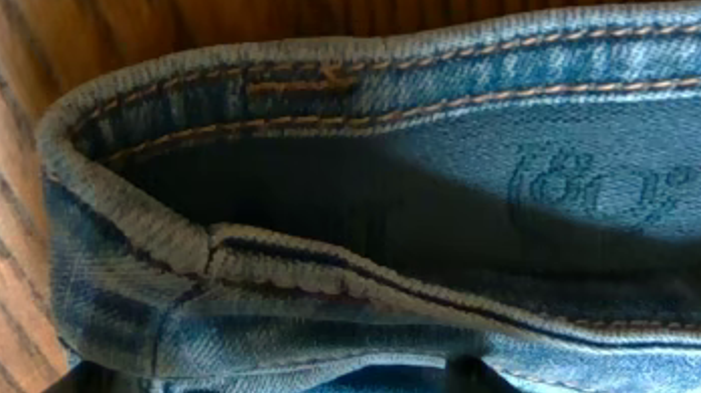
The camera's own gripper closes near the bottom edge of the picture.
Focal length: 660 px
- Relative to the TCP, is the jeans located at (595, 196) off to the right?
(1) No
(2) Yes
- (2) Yes
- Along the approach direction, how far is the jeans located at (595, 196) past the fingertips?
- 0.9 centimeters
